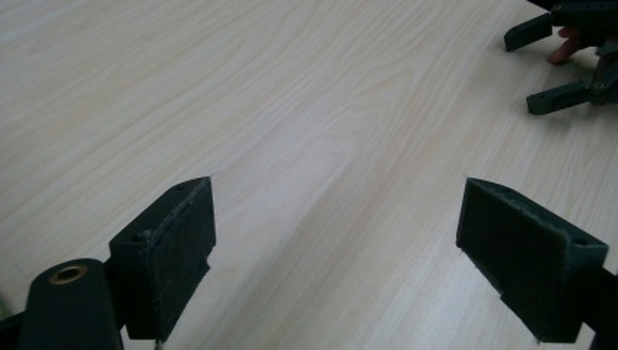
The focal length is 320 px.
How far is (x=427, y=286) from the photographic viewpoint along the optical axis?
0.206m

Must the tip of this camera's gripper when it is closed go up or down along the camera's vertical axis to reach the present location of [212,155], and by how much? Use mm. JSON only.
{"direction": "up", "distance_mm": 22}

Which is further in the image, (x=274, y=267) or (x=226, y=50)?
(x=226, y=50)

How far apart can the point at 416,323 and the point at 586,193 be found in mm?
188

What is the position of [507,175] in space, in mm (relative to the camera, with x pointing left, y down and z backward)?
(-162, 0, -256)

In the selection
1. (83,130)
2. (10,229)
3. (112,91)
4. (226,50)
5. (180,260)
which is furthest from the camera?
(226,50)

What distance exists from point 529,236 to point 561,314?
0.053 ft

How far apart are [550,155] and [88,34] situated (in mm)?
419

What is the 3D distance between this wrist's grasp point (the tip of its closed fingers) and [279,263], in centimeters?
10.5

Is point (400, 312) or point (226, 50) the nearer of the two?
point (400, 312)

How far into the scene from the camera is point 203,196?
3.44 inches

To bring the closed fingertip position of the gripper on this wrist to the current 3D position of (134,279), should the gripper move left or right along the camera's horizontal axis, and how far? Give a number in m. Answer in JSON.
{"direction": "left", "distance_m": 0.045}

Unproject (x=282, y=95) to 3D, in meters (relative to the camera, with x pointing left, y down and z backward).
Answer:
(0.023, -0.067, -0.268)

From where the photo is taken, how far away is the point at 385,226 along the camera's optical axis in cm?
22.2

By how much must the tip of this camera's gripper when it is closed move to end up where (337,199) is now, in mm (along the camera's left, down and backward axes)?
(-11, 10, -114)

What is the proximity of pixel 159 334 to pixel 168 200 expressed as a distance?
0.031 metres

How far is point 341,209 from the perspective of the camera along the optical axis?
0.737 ft

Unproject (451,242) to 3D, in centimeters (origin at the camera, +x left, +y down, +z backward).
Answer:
(-10.0, 4.8, -22.2)

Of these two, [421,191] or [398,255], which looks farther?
[421,191]

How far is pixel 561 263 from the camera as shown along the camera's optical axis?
6.3 cm

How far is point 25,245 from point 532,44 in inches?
18.96

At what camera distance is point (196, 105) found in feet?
0.830

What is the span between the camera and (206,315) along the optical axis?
18.3 centimetres

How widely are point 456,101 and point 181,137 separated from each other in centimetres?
24.1

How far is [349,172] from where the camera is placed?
240mm

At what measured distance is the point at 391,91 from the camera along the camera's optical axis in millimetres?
286

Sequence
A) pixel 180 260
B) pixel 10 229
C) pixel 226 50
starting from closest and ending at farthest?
pixel 180 260 → pixel 10 229 → pixel 226 50
